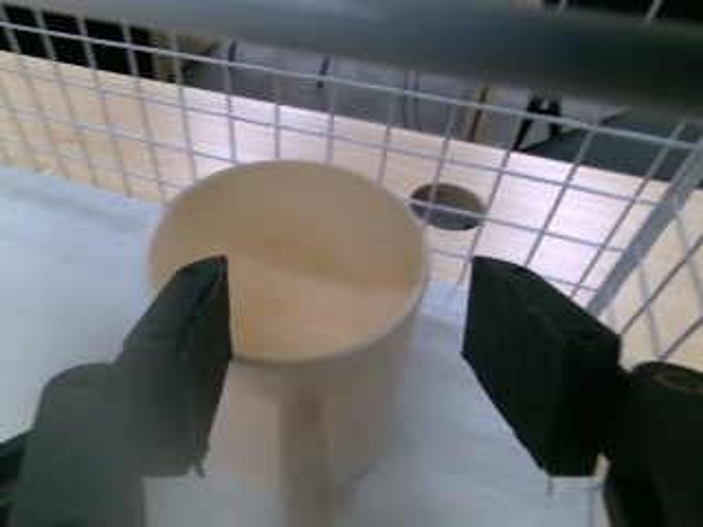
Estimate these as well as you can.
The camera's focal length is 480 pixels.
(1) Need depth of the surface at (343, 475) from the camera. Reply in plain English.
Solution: It's roughly 171 millimeters from the lens.
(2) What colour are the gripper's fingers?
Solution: Black or dark grey
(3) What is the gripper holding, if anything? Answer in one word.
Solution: Nothing
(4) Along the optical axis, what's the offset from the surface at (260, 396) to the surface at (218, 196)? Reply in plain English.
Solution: 59 millimeters more distance.
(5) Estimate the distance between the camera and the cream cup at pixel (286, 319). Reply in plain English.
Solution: Around 201 millimeters.
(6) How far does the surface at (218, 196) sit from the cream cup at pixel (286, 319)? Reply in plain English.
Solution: Roughly 64 millimeters in a straight line.
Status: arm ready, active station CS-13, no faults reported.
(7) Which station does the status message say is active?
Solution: The active station is CS-13.
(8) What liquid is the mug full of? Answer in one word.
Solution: Empty
